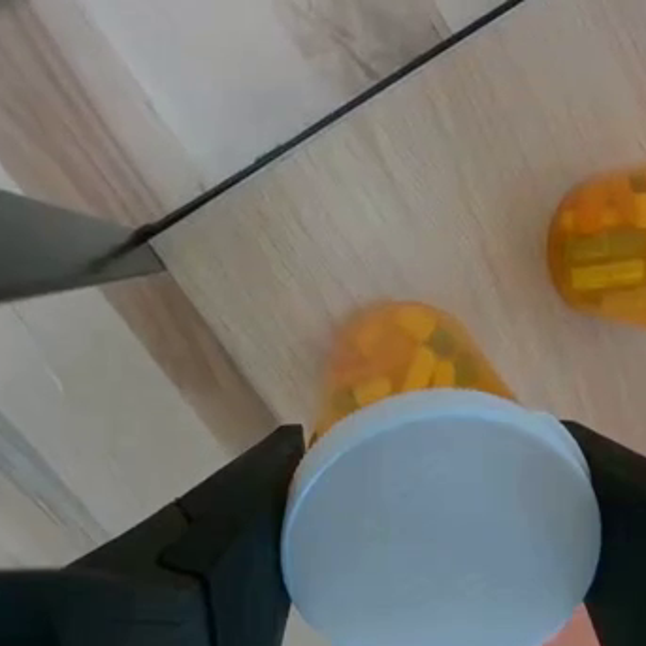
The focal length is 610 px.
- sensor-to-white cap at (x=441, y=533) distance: 8 centimeters
